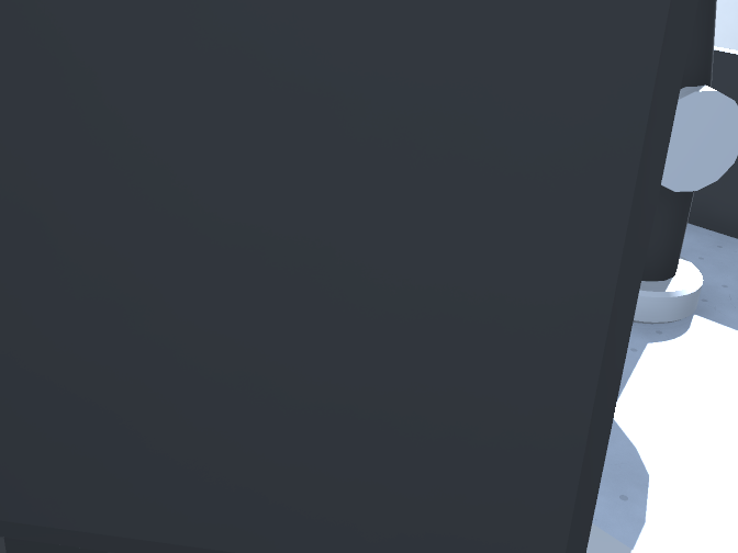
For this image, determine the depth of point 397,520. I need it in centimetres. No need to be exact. Around 42 centimeters
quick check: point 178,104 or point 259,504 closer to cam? Point 178,104
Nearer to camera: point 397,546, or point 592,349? Point 592,349
